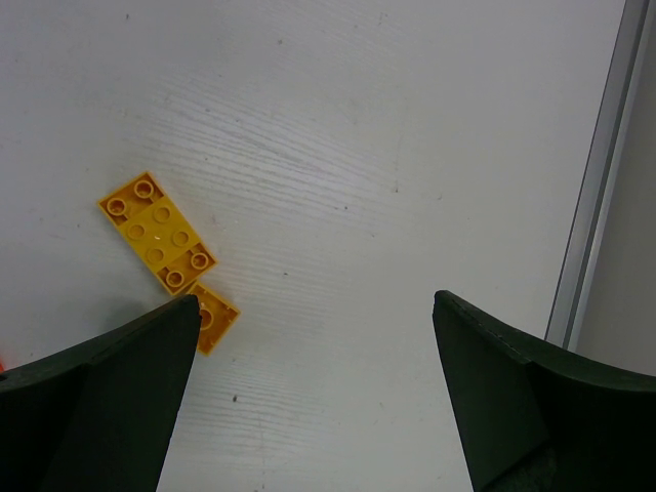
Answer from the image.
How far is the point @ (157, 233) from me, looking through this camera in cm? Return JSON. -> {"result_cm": 21.8}
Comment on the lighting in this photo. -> The lighting is dim and fairly even, giving the photo a dull, greyish look.
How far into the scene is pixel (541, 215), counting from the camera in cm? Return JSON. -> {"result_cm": 34.0}
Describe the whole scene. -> A pale, scuffed surface is seen from above, with two dark gripper fingers reaching in from the bottom corners. Two yellow-orange toy bricks lie close together on the left, one of them partly hidden by the left finger. A grey metallic strip runs along the right side, and a bit of something red shows at the left edge.
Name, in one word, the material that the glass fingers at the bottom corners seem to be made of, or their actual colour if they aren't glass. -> Black
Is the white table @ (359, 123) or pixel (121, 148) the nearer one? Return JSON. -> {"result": "pixel (121, 148)"}
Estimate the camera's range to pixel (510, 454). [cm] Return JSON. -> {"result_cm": 8.6}
